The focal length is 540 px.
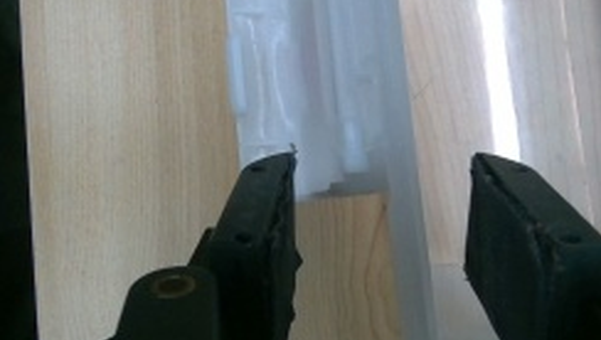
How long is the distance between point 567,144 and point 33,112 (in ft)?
0.627

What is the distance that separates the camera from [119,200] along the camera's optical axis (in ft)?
0.646

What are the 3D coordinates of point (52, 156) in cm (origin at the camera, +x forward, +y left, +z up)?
(20.2, 9.0, 0.5)

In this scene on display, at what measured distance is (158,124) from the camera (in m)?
0.197

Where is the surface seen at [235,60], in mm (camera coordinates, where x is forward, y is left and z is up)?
(140, 17, 28)

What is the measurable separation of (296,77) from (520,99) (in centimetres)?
9.0

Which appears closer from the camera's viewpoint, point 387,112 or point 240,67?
point 387,112

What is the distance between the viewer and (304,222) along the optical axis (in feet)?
0.611

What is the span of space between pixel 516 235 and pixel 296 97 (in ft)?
0.219

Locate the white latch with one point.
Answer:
(311,40)

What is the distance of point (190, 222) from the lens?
0.192 m

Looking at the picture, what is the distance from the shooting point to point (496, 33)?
18.0 cm

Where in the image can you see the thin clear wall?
[415,274]

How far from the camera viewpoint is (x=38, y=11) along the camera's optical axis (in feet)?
0.675

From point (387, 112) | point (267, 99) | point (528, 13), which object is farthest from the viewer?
point (528, 13)

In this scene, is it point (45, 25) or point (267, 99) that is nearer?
point (267, 99)

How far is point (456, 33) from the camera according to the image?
18.2cm

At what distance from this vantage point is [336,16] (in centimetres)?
9.3

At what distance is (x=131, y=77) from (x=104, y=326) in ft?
0.293
